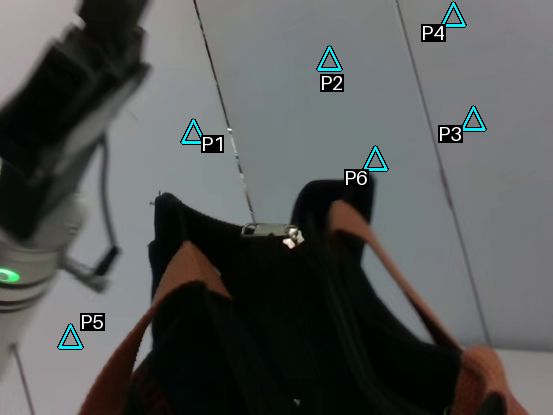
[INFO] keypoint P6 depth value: 0.58 m.
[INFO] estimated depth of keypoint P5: 0.65 m.
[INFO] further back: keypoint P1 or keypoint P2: Keypoint P1.
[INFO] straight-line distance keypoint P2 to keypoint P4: 0.16 m.
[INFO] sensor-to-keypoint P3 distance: 0.48 m.
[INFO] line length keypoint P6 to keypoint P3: 0.13 m.
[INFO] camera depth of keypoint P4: 0.46 m.
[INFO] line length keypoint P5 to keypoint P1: 0.31 m.
